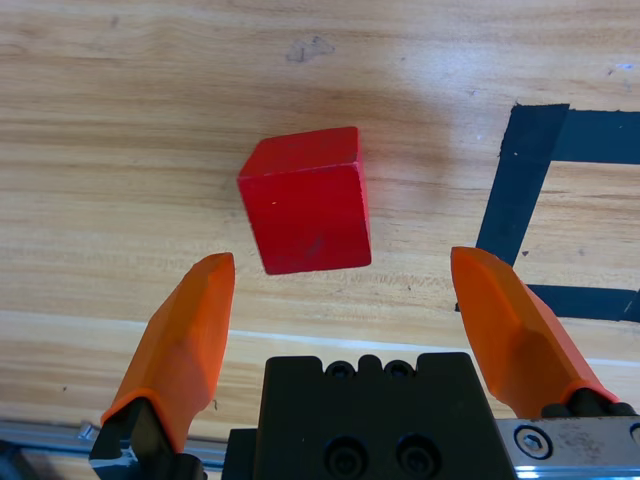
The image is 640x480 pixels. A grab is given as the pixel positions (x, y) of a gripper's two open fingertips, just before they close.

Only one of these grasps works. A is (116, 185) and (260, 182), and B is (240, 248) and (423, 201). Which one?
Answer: B

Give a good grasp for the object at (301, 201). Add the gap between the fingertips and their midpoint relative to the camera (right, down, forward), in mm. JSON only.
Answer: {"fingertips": [[234, 162], [393, 168]], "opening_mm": 62, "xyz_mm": [-2, -30, 153]}

